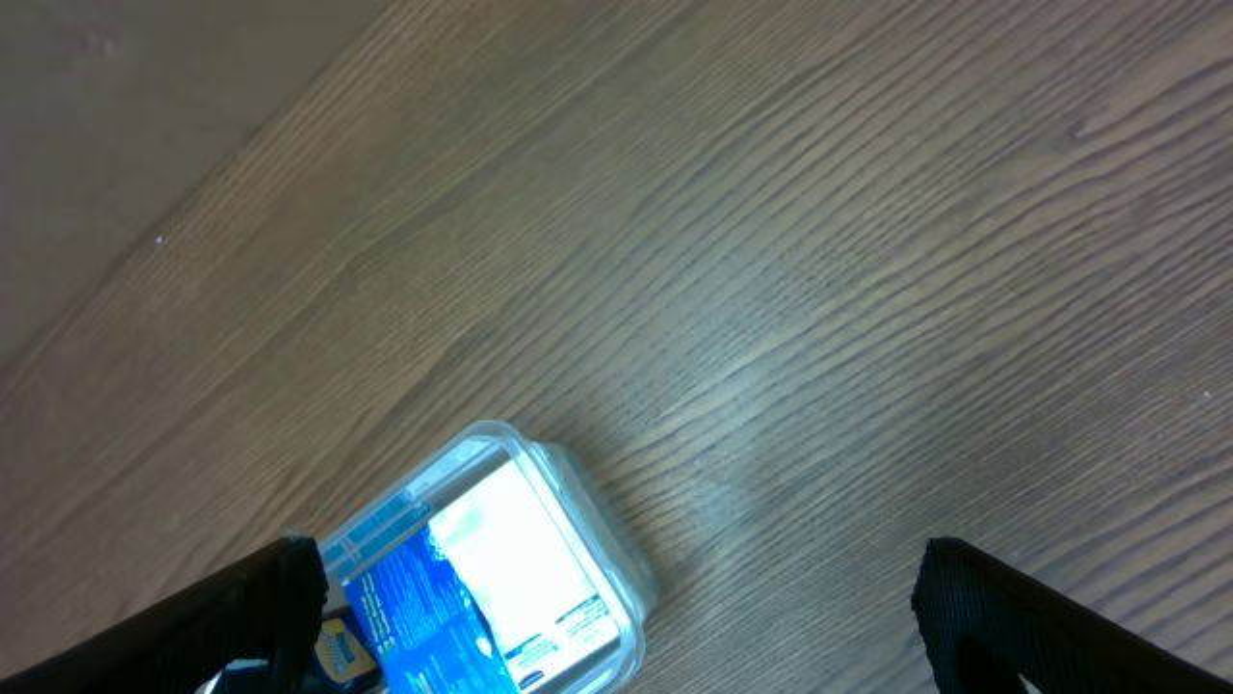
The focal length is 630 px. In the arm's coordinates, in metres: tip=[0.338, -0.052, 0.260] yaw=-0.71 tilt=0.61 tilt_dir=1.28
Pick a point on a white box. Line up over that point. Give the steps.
White box: at (517, 560)
Going straight down, the gripper lands at: (745, 464)
Offset right in the image: about -0.119 m
Offset up in the image: about -0.051 m
Image right, in the arm's axes = (cos(yaw), sin(yaw)) = (cos(-0.71), sin(-0.71)) = (0.758, -0.652)
Image up, in the arm's axes = (-sin(yaw), cos(yaw)) = (0.652, 0.758)
Move = offset right * image right + offset up * image up = -0.119 * (0.758, -0.652) + (-0.051) * (0.652, 0.758) = (-0.123, 0.039) m
New position = tip + move = (0.338, -0.052) + (-0.123, 0.039) = (0.215, -0.013) m
Length of the move = sqrt((-0.123)^2 + 0.039^2) = 0.129 m
Lined up to begin with (within 0.02 m)? 0.129 >= 0.02, so no
